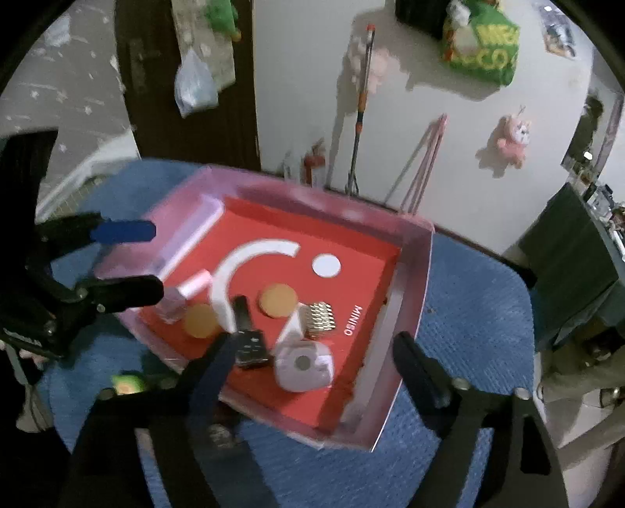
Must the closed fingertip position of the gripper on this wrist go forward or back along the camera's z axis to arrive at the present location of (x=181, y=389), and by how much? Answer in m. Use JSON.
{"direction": "back", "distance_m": 0.059}

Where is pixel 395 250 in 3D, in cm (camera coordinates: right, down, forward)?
(9.6, -2.4, 26.6)

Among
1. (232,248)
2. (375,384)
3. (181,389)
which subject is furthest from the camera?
(232,248)

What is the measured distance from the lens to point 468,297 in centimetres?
26.6

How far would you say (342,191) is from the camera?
145.2 cm

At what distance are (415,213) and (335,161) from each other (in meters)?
0.57

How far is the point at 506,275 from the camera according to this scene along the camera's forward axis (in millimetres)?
290

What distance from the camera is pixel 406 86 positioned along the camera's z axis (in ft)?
2.61

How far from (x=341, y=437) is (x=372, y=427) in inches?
1.68

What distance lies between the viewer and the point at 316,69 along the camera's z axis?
896 millimetres

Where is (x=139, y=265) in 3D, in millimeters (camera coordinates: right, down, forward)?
(-224, -7, 249)

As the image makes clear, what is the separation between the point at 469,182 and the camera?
100.6 centimetres

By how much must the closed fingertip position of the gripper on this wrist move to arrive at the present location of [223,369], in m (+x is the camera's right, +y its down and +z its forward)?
(-0.043, 0.009, -0.030)

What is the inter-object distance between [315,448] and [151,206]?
448mm

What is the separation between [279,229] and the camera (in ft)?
1.03

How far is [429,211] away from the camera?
1.27 meters

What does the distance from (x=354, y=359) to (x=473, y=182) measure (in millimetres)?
1248

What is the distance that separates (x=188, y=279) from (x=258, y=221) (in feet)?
0.42

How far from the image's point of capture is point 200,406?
7.2cm

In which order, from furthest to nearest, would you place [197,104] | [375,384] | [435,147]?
[435,147] → [197,104] → [375,384]

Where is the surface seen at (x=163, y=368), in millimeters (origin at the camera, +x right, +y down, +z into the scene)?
(-159, 103, 202)

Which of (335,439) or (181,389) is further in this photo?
(335,439)

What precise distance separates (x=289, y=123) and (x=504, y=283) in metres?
1.37

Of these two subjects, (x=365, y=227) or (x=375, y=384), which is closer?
(x=375, y=384)

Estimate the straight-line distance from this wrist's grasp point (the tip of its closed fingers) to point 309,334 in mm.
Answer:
98

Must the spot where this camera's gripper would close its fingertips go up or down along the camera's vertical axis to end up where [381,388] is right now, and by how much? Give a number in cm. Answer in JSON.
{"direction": "down", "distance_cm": 6.1}

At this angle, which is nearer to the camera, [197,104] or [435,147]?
[197,104]
